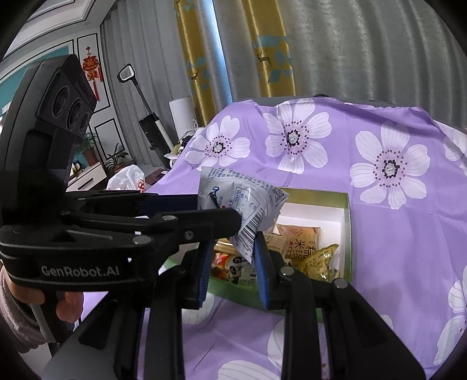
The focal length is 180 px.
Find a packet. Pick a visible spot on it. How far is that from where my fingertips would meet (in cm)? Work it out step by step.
Where the fingertips would meet: pixel (236, 240), depth ≈ 12.9 cm
Packet: pixel (258, 201), depth ≈ 11.5 cm
Ahead = object depth - fingertip depth = 11.5 - 12.9 = -1.4 cm
Right of the fingertips ≈ 1.4 cm
Down from the fingertips ≈ -3.0 cm
Distance = √(ahead² + right² + down²) = √((-1.4)² + 1.4² + (-3.0)²) = 3.6 cm
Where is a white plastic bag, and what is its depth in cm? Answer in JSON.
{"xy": [130, 178], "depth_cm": 76.6}
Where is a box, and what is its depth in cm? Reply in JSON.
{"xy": [326, 210], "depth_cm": 29.6}
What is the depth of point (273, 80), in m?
0.795
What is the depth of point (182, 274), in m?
0.072
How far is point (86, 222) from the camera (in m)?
0.061
